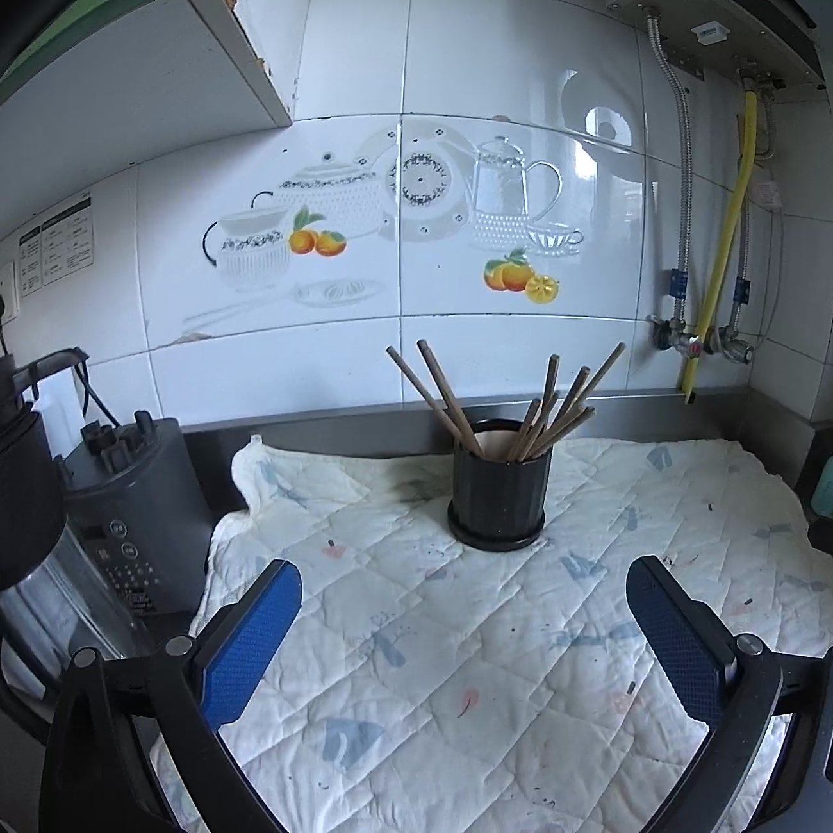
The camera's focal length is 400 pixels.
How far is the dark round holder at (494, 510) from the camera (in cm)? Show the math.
Real span ≈ 9.9 cm
Edge pixels: (452, 494), (543, 503)
Apparent span = √((543 - 452)² + (503 - 494)²) = 91 px
Distance = focal length × real span / apparent span = 400 × 9.9 / 91 = 43.5 cm
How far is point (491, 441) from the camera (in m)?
0.462
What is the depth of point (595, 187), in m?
0.413
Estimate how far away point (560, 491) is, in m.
0.520
